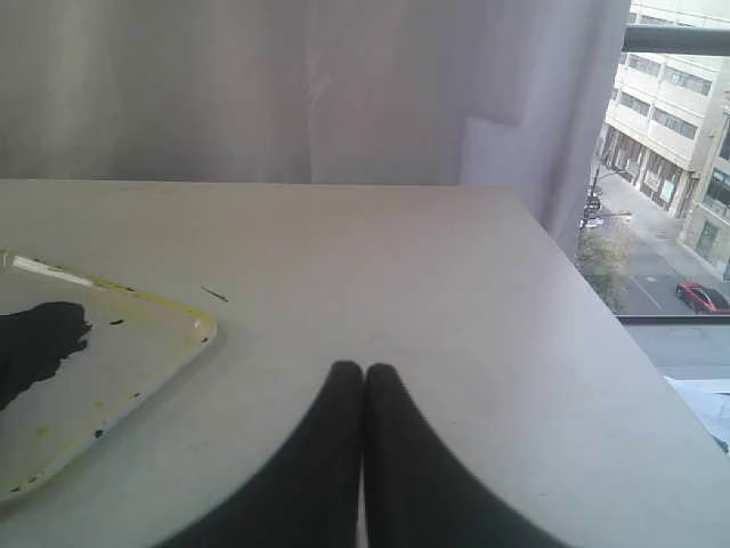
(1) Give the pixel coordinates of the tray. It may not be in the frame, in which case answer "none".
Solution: [126, 353]
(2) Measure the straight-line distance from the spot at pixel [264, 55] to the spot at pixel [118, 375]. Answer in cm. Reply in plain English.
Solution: Around 46.6 centimeters.
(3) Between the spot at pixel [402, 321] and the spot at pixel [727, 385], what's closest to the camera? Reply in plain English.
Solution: The spot at pixel [402, 321] is the nearer one.
